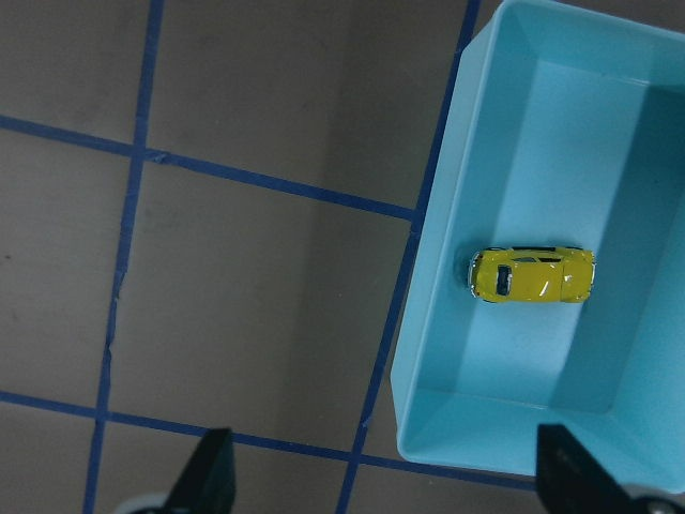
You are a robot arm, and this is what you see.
Operator: From the fingertips, how far forward (along the gripper axis) is the car?
Robot: 25.2 cm
Operator: Give the up/down error between the gripper's forward axis and the car, measured in the wrist camera view.
Robot: Up: 1.6 cm
Operator: Exercise: find the lateral displacement from the fingertips to the car.
Robot: Right: 13.1 cm
